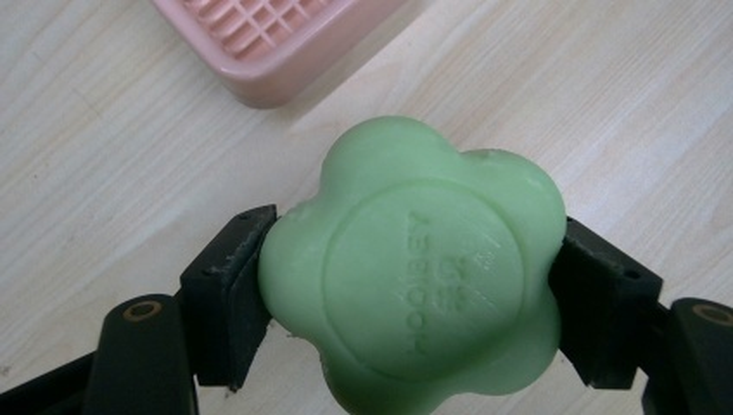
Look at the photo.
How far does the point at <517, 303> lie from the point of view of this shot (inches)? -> Around 2.8 in.
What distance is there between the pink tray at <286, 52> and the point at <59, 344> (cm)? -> I get 17.0 cm.
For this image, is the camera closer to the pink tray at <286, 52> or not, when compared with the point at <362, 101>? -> Yes
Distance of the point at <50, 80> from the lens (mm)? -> Approximately 177 mm.
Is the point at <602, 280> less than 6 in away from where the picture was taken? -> Yes
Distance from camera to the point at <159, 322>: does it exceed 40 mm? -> Yes
